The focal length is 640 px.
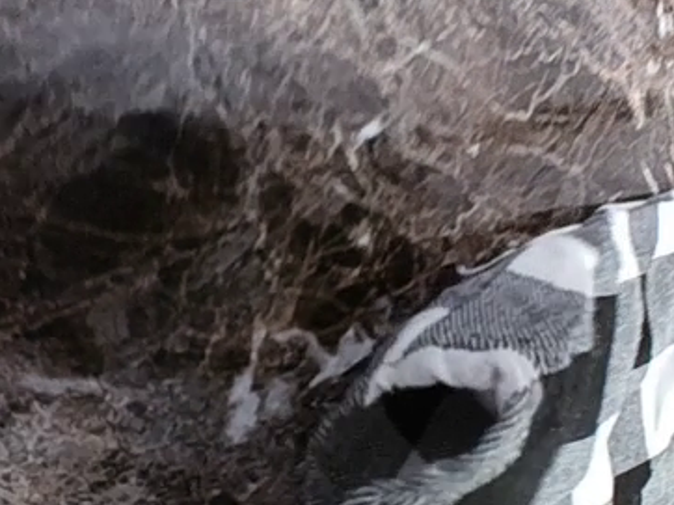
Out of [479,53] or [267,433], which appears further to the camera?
[479,53]

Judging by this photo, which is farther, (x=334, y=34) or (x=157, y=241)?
(x=334, y=34)

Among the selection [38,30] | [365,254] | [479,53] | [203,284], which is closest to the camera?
[38,30]

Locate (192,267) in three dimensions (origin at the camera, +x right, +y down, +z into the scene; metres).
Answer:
(-0.031, 0.003, 0.133)

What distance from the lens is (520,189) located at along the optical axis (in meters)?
0.19

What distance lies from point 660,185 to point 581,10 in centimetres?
8.1

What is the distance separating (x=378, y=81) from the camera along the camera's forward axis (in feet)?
0.53

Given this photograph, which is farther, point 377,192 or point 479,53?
point 479,53

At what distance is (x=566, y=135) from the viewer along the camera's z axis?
0.21 meters

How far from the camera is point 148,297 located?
0.13 m

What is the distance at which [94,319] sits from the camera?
0.397 feet

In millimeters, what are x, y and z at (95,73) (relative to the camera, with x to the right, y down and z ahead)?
(-48, -37, 121)

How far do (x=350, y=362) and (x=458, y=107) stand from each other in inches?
3.08

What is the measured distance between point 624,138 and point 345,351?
0.15 m

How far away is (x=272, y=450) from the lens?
5.69 inches

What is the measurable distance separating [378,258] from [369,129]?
0.03 metres

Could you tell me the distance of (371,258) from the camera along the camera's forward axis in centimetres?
16.0

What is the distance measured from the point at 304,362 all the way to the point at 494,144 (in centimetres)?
8.8

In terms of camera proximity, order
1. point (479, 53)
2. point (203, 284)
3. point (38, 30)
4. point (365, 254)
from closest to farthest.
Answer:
point (38, 30) → point (203, 284) → point (365, 254) → point (479, 53)

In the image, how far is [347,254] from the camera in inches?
6.13

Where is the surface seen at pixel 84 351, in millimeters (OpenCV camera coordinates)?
(-50, 20, 120)

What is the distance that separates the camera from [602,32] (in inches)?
8.85
